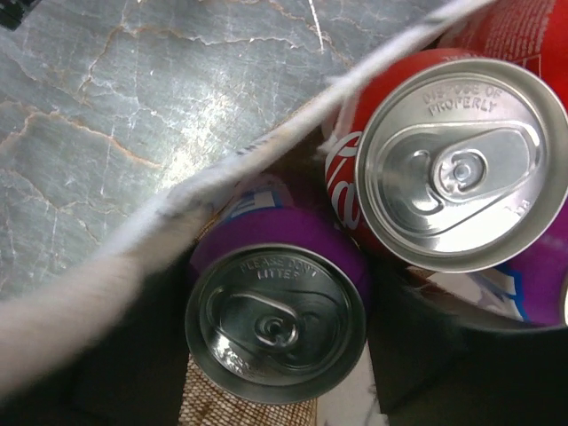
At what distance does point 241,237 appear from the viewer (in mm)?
96

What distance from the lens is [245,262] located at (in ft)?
0.303

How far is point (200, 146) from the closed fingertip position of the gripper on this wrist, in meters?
0.090

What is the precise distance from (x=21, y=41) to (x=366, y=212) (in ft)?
0.715

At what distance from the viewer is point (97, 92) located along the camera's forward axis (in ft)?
0.647

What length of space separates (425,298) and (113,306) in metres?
0.076

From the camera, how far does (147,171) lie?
208 mm

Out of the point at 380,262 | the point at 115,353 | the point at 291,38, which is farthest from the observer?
the point at 291,38

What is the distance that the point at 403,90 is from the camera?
0.087 meters

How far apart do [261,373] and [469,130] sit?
8.5 centimetres

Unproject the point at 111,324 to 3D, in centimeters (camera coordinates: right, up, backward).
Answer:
(-3.4, -2.2, -6.8)

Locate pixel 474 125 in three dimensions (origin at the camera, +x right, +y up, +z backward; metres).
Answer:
(0.046, 0.021, -0.083)

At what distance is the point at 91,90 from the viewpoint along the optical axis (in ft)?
0.645

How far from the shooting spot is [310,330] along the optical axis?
0.096 meters

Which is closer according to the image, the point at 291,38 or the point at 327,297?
the point at 327,297

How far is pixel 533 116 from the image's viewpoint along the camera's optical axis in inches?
3.19

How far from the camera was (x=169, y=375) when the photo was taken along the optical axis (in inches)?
3.67

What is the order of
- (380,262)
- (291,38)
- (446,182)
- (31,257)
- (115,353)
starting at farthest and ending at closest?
1. (31,257)
2. (291,38)
3. (380,262)
4. (446,182)
5. (115,353)

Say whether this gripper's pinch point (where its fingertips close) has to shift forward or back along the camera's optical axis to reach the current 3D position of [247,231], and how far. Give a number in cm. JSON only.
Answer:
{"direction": "back", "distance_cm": 5.2}

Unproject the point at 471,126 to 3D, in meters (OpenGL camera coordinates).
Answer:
(0.045, 0.021, -0.083)

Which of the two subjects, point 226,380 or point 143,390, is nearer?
point 143,390

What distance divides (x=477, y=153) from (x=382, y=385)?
70mm

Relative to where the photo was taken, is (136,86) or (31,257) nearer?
(136,86)

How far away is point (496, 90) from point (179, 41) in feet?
0.539

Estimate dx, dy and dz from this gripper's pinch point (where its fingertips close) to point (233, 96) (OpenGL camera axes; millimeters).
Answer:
(-26, 83, -45)

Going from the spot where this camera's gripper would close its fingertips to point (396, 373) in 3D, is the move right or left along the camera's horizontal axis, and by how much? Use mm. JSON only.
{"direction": "right", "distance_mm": 31}

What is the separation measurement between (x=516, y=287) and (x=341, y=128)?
0.072 m
